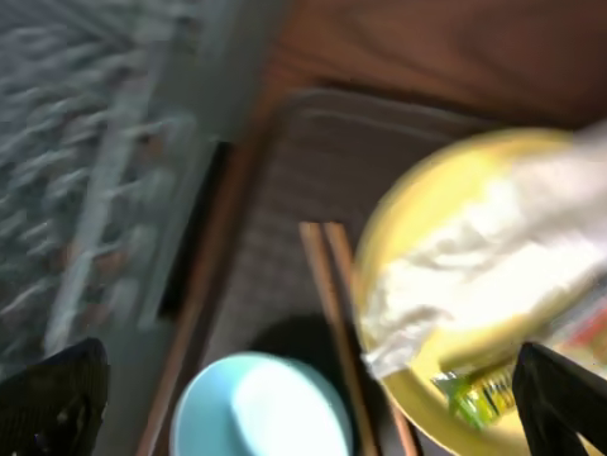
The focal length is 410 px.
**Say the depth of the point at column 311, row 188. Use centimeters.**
29.8 centimetres

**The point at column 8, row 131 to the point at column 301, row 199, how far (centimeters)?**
32.9 centimetres

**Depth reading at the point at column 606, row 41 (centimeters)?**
23.6 centimetres

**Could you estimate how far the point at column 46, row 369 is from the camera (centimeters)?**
8.0 centimetres

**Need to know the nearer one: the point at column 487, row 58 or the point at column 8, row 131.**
the point at column 487, row 58

